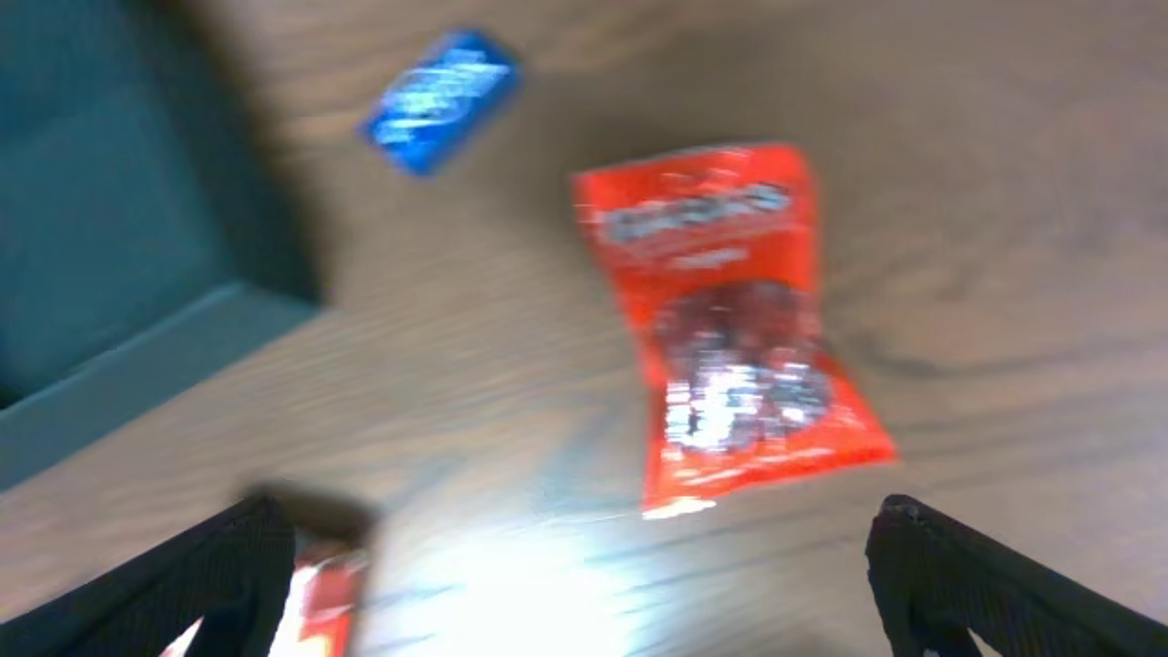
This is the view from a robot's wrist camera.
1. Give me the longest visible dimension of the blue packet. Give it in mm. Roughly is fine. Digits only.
81
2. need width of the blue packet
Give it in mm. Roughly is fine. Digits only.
43
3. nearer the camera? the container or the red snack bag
red snack bag
